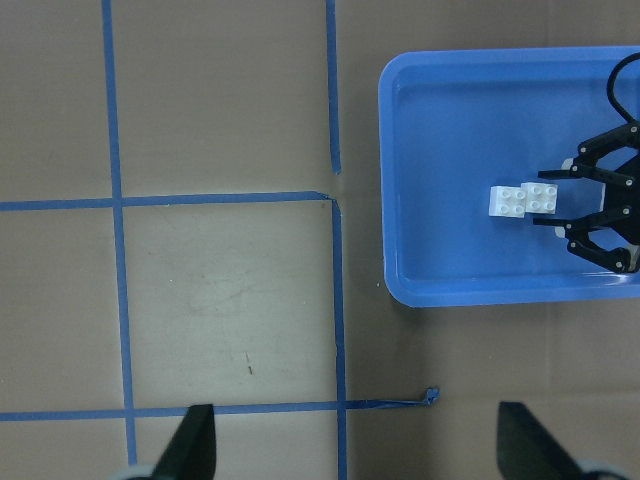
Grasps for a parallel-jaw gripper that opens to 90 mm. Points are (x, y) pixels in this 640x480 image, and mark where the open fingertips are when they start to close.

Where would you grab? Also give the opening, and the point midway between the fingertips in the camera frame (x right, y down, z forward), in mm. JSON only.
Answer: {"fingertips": [[511, 171], [517, 228]], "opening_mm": 64, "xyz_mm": [211, -43, 512]}

